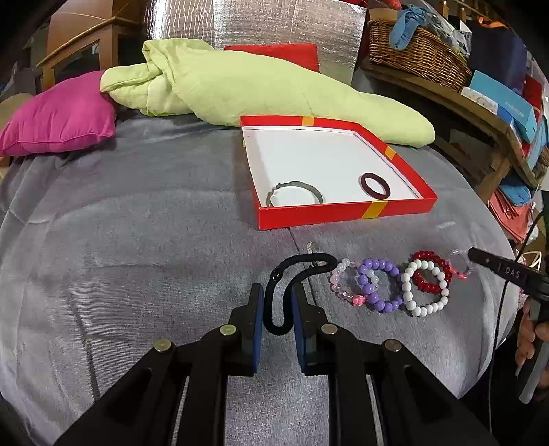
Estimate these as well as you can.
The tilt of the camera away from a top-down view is 45°.
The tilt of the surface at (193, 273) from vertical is 90°.
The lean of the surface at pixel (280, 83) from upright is 28°.
